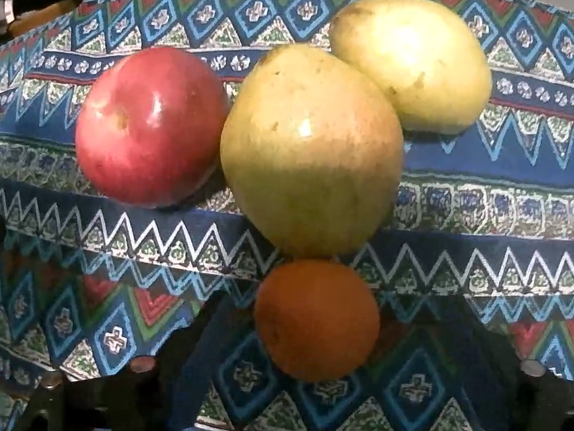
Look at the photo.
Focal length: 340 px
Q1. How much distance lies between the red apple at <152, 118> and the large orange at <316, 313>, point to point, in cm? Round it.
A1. 9

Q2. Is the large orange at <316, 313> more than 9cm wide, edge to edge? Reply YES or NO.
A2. NO

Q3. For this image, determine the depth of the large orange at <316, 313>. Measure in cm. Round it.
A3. 10

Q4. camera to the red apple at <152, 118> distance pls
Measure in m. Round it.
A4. 0.11

